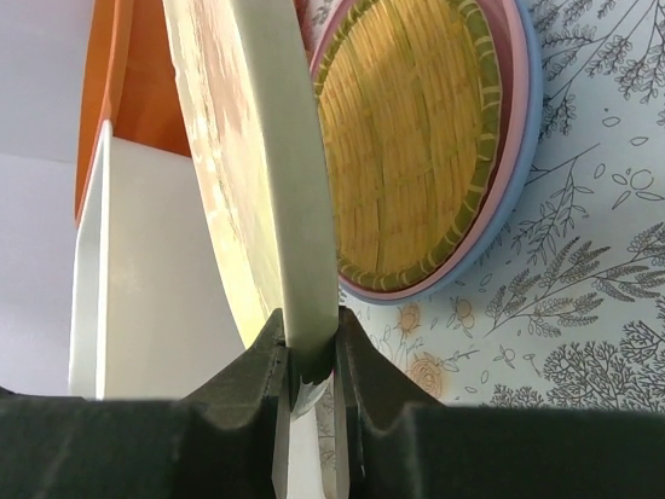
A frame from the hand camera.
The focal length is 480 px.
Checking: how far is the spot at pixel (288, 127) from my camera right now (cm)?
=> The depth is 9.5 centimeters.
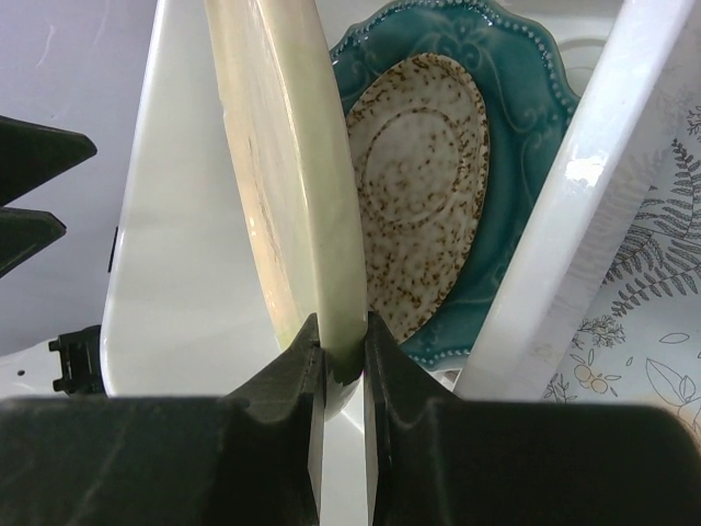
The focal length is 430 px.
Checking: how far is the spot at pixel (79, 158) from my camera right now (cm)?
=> The depth is 27.0 centimeters.
